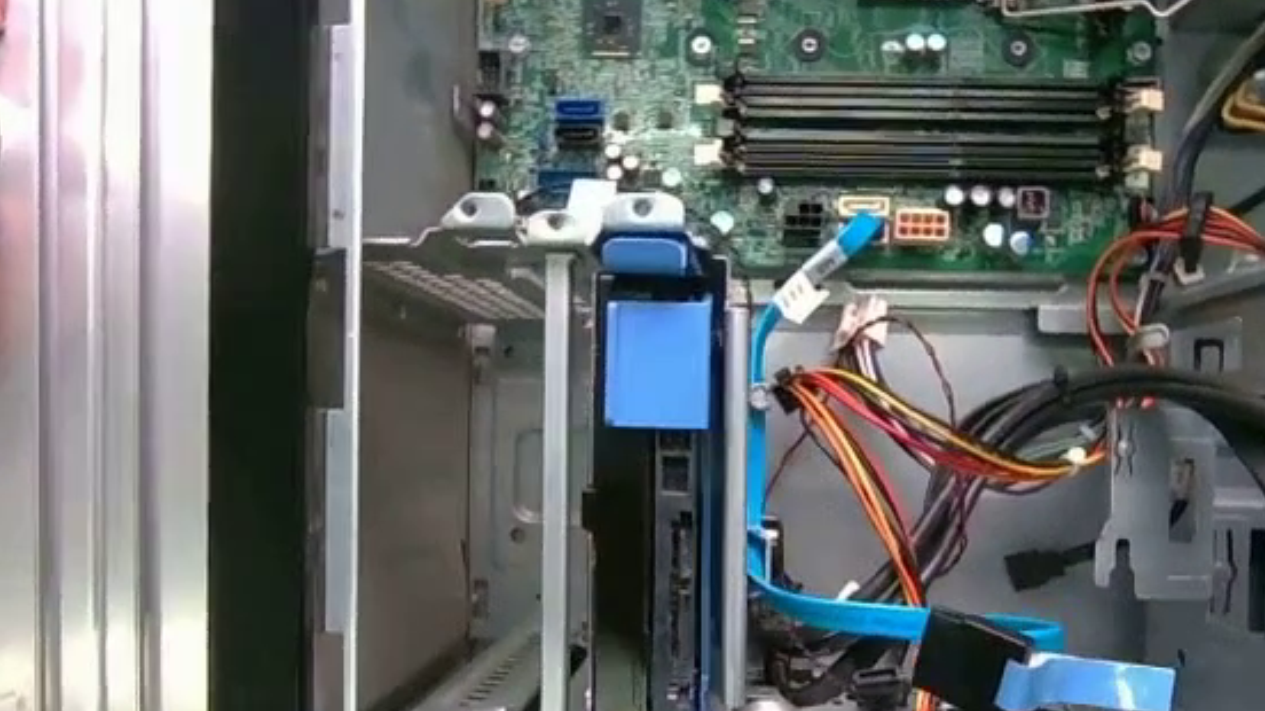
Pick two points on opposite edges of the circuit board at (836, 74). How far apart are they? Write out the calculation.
Physical size ≈ 23.2 cm
Endpoints: (482, 70), (1140, 79)
Apparent size = √((1140 − 482)² + (79 − 70)²) = 658 px
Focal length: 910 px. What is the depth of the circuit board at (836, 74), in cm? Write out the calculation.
Depth = focal length × physical size / apparent size = 910 × 23.2 / 658 = 32.1 cm
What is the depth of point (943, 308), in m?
0.337
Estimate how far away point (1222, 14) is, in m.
0.322
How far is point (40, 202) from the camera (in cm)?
35.1
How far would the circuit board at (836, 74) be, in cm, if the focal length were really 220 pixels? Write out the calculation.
Depth = focal length × physical size / apparent size = 220 × 23.2 / 658 = 7.8 cm
